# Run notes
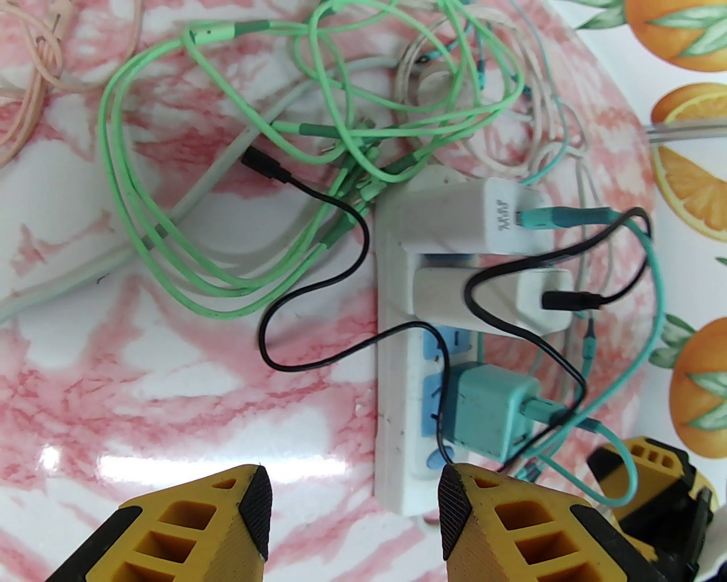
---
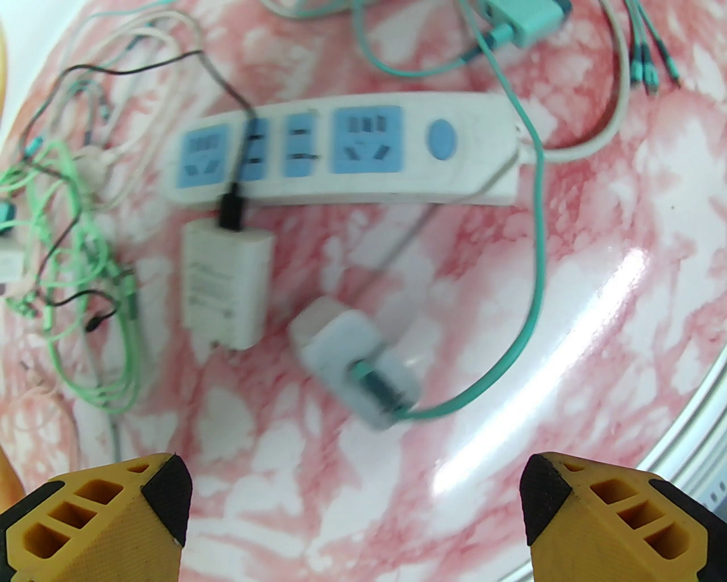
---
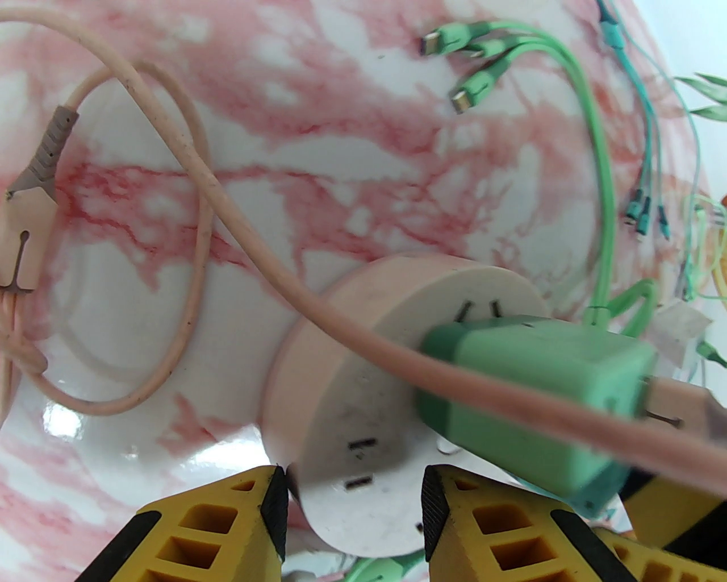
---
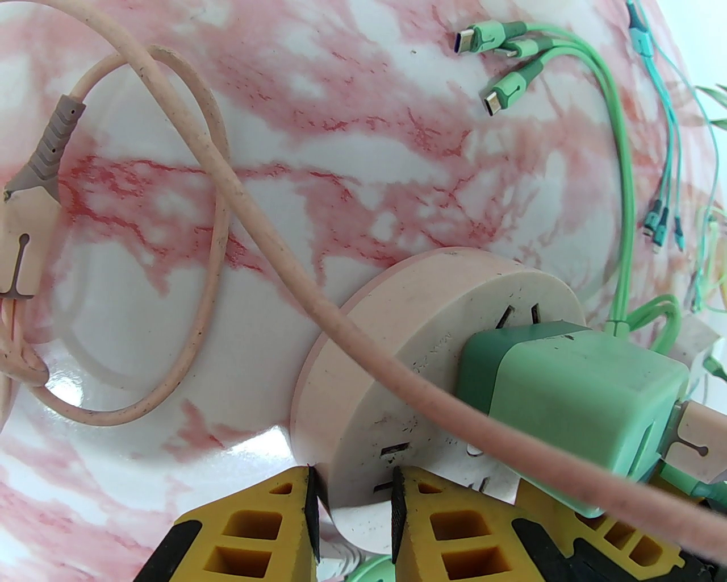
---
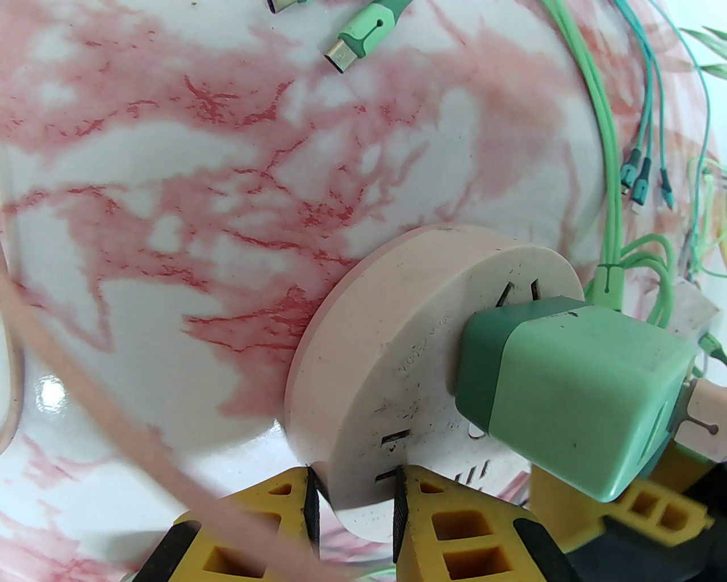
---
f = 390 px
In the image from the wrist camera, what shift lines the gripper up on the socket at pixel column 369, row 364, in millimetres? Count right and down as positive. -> (+8, -36)
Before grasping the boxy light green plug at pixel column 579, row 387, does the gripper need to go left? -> No.
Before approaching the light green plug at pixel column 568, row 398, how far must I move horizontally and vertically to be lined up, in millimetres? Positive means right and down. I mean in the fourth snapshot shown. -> (+43, -38)
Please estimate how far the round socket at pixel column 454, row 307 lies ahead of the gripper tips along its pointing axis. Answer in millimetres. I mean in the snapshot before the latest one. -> 9
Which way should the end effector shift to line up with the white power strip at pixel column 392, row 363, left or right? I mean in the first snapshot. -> right
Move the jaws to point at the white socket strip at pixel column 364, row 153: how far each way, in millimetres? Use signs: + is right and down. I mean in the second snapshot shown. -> (+15, -63)
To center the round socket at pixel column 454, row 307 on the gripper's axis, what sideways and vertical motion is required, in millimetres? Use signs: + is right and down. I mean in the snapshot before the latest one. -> (+27, -43)
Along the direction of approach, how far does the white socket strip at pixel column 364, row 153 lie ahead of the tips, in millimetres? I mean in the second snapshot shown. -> 115
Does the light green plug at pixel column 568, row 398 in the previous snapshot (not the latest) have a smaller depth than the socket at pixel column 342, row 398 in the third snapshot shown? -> Yes.
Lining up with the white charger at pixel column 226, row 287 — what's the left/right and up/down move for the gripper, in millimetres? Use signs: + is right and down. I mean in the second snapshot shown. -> (-52, -3)
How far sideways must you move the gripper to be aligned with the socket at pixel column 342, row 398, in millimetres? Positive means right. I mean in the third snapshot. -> +3
